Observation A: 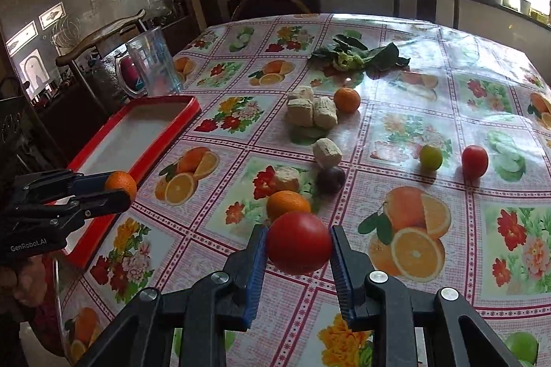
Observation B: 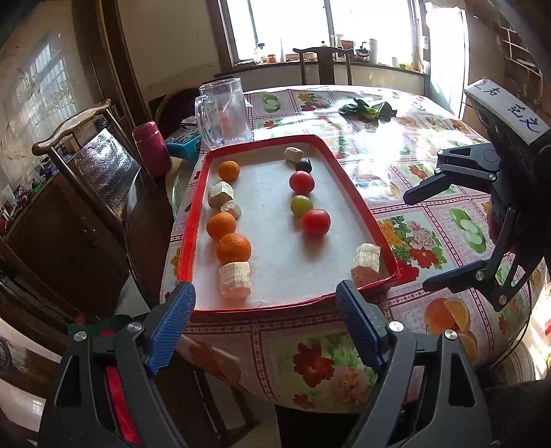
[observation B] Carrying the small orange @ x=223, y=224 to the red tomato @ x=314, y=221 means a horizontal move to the right in the frame.
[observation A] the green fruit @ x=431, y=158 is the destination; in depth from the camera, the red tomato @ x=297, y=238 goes farther
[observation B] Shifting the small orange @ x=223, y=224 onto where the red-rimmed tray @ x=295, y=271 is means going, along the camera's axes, 3.1 in to the right, 1.9 in down and 1.0 in back.
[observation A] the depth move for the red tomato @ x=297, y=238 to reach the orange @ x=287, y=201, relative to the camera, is farther
